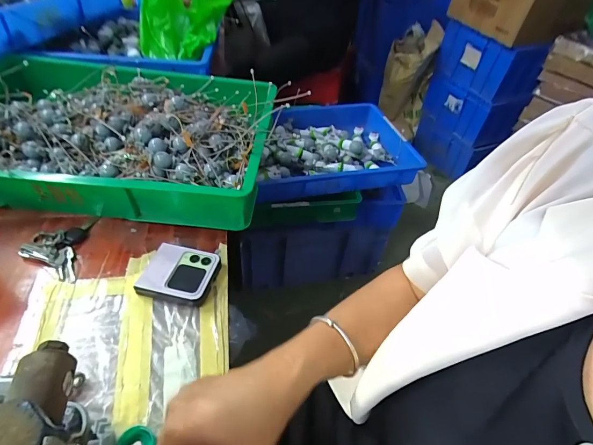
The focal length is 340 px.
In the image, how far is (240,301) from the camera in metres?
1.188

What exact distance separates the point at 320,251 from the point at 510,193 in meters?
0.952

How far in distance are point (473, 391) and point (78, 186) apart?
51.5cm

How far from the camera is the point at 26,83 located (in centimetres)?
77.1

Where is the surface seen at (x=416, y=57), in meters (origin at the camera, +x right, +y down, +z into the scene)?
(0.788, -1.081, 2.263)

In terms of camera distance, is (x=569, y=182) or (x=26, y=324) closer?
(x=569, y=182)

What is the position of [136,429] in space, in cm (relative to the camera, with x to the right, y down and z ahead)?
(-15.1, 19.5, 32.5)

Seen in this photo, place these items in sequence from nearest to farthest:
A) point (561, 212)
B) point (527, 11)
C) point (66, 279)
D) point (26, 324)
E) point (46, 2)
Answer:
point (561, 212) < point (26, 324) < point (66, 279) < point (46, 2) < point (527, 11)

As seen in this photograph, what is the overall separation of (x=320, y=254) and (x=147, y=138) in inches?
30.22

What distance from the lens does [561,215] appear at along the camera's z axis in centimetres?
19.6

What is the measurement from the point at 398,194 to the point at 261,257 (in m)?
0.483

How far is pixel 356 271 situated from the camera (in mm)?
1327

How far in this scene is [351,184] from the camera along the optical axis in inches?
36.84

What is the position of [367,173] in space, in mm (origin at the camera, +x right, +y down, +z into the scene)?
(192, -131, 930)

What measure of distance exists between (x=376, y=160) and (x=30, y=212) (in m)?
0.866

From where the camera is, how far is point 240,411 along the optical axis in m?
0.232

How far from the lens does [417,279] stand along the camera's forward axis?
1.027 feet

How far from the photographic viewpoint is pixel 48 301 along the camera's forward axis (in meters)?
0.427

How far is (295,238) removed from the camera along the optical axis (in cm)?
112.4

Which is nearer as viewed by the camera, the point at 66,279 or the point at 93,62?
the point at 66,279

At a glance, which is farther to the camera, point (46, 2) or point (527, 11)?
point (527, 11)

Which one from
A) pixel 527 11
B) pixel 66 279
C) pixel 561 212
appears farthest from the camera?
pixel 527 11

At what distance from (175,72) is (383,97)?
1814 millimetres
